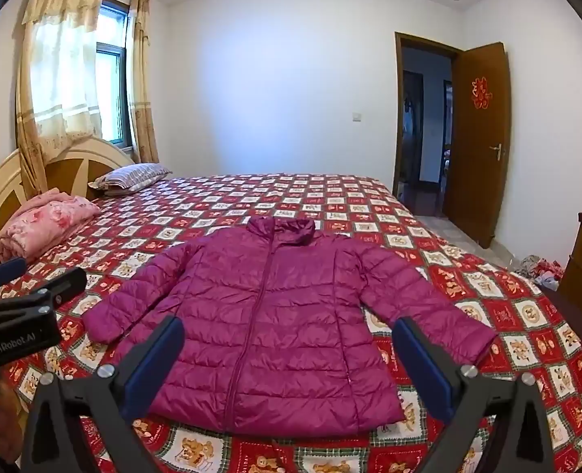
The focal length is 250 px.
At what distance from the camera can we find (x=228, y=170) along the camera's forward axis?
252.9cm

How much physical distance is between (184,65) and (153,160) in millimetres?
1138

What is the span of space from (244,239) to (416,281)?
44.9cm

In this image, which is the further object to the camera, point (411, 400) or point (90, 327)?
point (90, 327)

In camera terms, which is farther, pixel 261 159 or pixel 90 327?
pixel 261 159

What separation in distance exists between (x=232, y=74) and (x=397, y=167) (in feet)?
6.517

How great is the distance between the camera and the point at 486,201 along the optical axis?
6.146 ft

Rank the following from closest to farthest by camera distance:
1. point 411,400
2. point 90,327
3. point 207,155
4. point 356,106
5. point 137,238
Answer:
1. point 411,400
2. point 90,327
3. point 137,238
4. point 356,106
5. point 207,155

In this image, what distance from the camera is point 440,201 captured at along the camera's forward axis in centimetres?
351.4

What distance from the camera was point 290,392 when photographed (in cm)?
27.3

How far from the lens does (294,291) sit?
1.548ft

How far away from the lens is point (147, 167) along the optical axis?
1626 millimetres

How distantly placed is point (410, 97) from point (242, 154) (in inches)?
122.96

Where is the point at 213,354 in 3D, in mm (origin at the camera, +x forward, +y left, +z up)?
(339, 119, -181)

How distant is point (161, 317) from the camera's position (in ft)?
1.285

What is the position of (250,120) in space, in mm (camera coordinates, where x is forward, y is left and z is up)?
(2315, 408, 1185)

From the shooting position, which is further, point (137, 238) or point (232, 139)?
point (232, 139)

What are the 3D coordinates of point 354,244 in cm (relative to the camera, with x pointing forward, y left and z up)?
(60.9, -15.9, -2.0)

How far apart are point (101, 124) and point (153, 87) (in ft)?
2.948

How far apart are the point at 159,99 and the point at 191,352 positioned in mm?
2735

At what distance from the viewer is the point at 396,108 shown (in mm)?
2169

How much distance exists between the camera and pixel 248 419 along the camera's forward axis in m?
0.242

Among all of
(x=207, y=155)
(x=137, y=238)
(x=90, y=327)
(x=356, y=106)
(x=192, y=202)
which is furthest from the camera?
(x=207, y=155)
